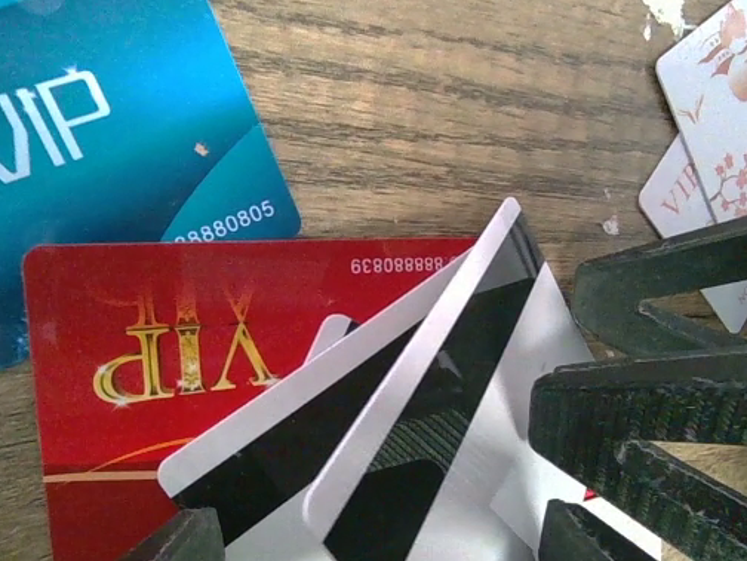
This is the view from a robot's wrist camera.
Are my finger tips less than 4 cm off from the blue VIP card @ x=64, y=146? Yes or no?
No.
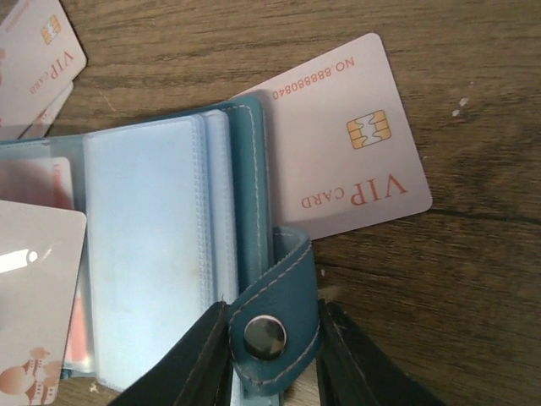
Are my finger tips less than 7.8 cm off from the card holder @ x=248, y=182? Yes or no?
Yes.
